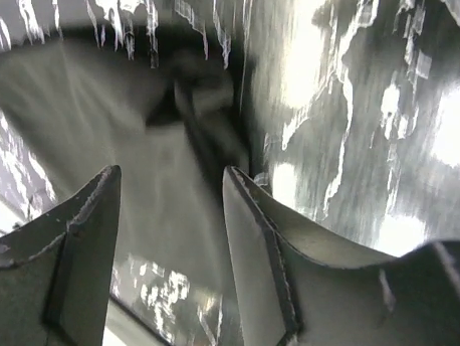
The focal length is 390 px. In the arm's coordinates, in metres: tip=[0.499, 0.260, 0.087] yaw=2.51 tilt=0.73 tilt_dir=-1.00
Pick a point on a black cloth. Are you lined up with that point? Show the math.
Black cloth: at (89, 109)
Where the gripper would land if it went straight down: (268, 91)
Error right in the picture ~ -0.125 m
Error up in the picture ~ -0.056 m
Picture right, in the arm's axes = (cos(yaw), sin(yaw)) = (cos(2.51), sin(2.51)) = (-0.807, 0.590)
Picture up, in the arm's axes = (-sin(yaw), cos(yaw)) = (-0.590, -0.807)
Move = error right * picture right + error up * picture up = -0.125 * (-0.807, 0.590) + (-0.056) * (-0.590, -0.807) = (0.134, -0.029) m
Goal = tip + move = (0.499, 0.260) + (0.134, -0.029) = (0.633, 0.231) m
Length of the move = sqrt(0.134**2 + (-0.029)**2) = 0.137 m
Lined up (within 0.02 m)? 0.137 >= 0.02, so no
